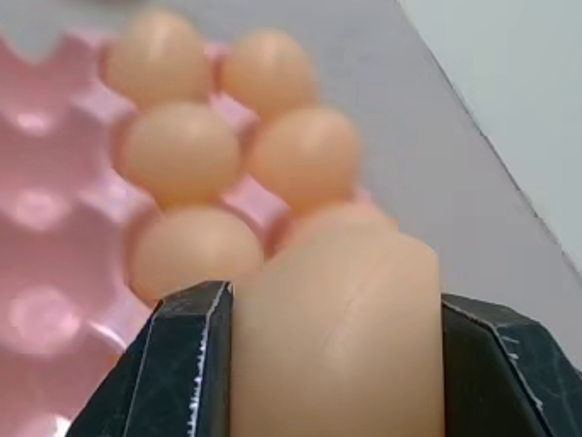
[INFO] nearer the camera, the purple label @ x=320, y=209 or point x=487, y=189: Not in view
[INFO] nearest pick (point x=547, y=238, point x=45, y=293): Point x=45, y=293
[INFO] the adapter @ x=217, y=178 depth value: Not in this picture
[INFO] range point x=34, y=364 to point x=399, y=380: 4.9 in
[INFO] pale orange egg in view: Yes
